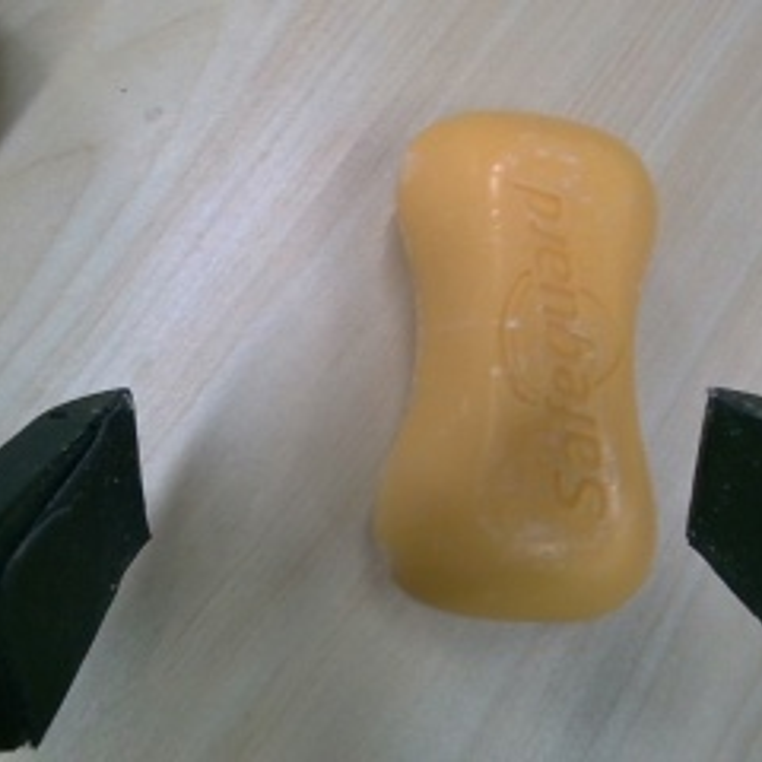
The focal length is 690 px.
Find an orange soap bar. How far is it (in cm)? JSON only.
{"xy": [515, 528], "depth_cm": 11.4}
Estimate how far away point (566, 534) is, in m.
0.114
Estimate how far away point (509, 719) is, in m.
0.134
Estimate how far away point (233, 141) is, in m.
0.142
